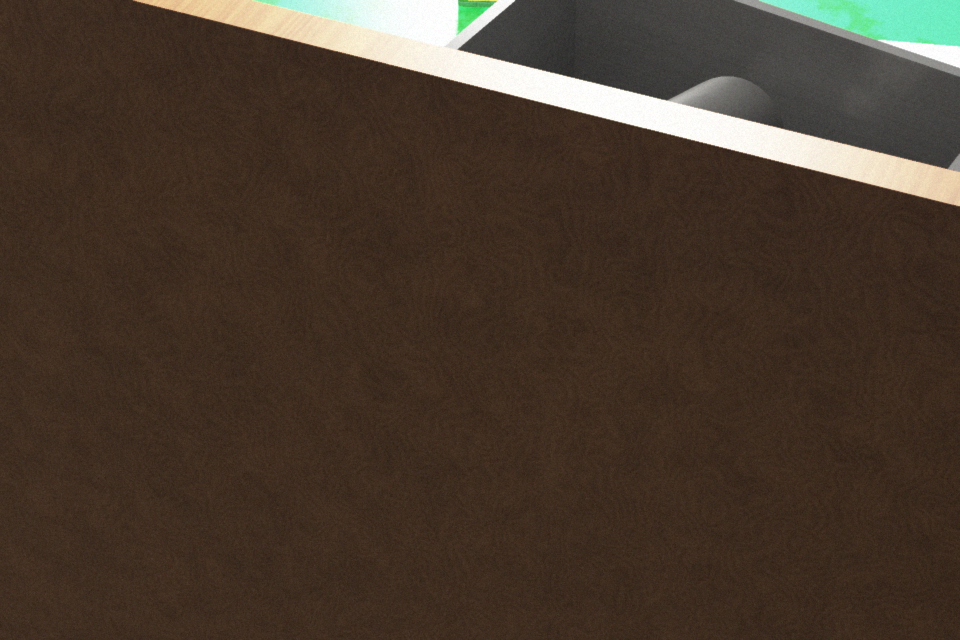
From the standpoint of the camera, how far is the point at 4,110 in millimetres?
847

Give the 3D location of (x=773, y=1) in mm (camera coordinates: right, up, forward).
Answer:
(275, 299, 1623)

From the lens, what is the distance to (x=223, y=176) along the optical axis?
81.1 centimetres

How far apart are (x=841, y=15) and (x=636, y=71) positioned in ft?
0.937

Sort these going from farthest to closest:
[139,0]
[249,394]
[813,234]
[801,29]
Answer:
[801,29] > [249,394] > [139,0] > [813,234]

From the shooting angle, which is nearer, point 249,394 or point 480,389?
point 480,389

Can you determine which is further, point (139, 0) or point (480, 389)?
point (480, 389)

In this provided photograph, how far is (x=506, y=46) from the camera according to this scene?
1.345m

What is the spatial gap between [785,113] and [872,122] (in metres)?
0.074

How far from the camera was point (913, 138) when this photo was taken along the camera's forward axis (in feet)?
4.267

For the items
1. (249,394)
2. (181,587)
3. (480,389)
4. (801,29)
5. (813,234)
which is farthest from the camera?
(801,29)

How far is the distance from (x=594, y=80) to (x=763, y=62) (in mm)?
169

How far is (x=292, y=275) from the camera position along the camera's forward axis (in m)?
0.837

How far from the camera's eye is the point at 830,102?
132.6 centimetres

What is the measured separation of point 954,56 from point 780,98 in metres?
0.284

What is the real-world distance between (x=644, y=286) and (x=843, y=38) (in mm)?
607

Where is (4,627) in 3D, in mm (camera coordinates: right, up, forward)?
(-335, -217, 1222)

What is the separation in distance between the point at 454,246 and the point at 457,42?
1.772ft

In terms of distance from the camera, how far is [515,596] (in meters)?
0.934

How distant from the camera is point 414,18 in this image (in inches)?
63.57

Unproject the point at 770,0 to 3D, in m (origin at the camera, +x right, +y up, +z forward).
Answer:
(0.272, 0.300, 1.624)

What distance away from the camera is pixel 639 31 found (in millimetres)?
1395
